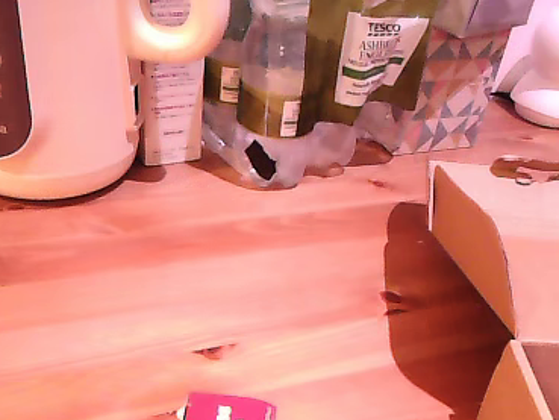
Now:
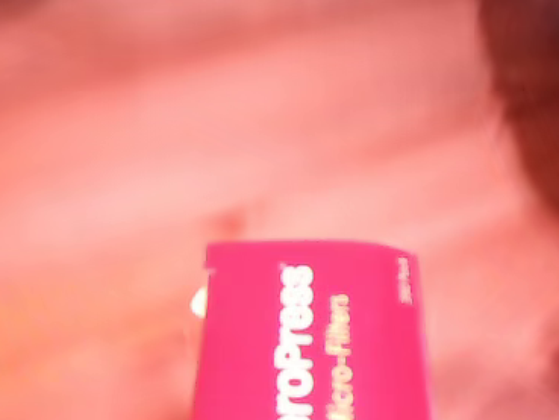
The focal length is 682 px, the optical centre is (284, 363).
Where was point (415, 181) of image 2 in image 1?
[326, 342]
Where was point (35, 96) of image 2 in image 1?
[105, 263]
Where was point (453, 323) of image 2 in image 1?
out of view
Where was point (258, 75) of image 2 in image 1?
[242, 267]
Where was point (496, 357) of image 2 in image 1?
out of view
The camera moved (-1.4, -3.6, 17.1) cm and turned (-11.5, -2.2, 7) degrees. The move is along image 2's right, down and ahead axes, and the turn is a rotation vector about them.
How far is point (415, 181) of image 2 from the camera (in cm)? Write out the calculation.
In image 1: (326, 342)
Lens distortion: small
Without the rotation = (326, 342) rotated by (11.5, 2.2, -7) degrees = (342, 195)
Shift in x = 342 − 415 = -73 px
Pixels from centre = 342 − 284 = 58 px
Depth = (focal length × move right − pixels from centre × move ahead) / shift = (682 × (-1.4) − 58 × 17.1) / (-73) = (-954.8 − 991.8) / (-73) = -1946.6 / (-73) = 26.7 cm
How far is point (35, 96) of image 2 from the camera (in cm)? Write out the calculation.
In image 1: (105, 263)
Lens distortion: small
Without the rotation = (105, 263) rotated by (11.5, 2.2, -7) degrees = (105, 141)
Shift in x = 105 − 35 = 70 px
Pixels from centre = 105 − 284 = -179 px
Depth = (focal length × move right − pixels from centre × move ahead) / shift = (682 × (-1.4) − (-179) × 17.1) / 70 = (-954.8 − (-3060.9)) / 70 = 2106.1 / 70 = 30.1 cm
